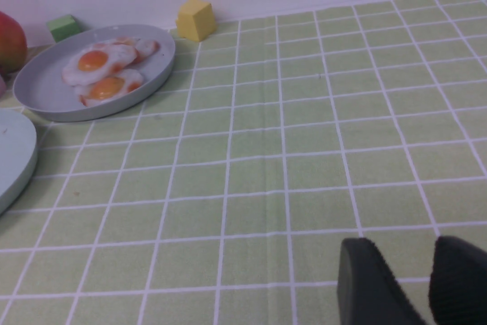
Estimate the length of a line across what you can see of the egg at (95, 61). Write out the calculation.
Real size ≈ 8.8 cm
Edges: (61, 77), (132, 46)
Size in the image = √((132 − 61)² + (77 − 46)²) = 77 px
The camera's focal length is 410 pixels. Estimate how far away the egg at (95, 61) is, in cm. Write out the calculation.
Depth = focal length × real size / size in the image = 410 × 8.8 / 77 = 46.9 cm
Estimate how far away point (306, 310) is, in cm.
24.3
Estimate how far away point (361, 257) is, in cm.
9.6
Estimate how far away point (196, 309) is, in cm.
25.4
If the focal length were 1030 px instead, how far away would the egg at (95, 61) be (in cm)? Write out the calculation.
Depth = focal length × real size / size in the image = 1030 × 8.8 / 77 = 117.7 cm
